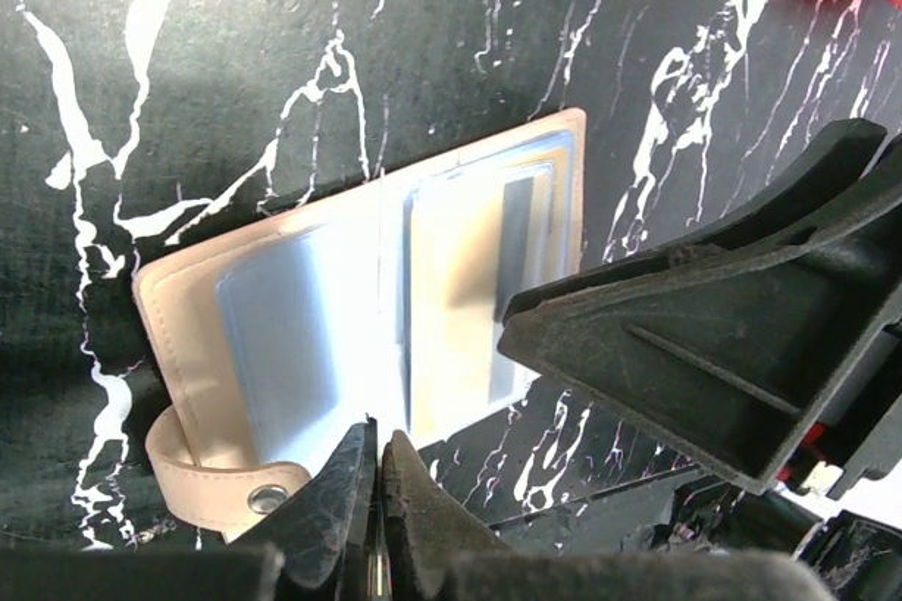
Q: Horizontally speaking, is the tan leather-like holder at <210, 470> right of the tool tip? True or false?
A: False.
